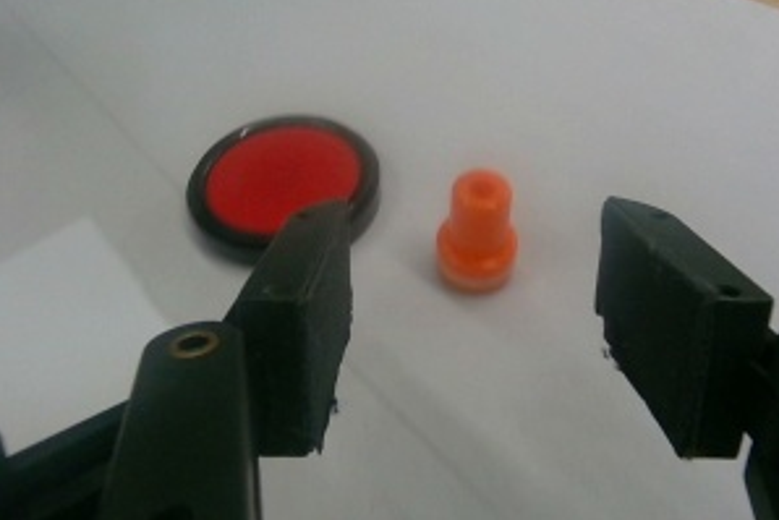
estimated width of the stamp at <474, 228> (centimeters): 2.5
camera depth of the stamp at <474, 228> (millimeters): 169
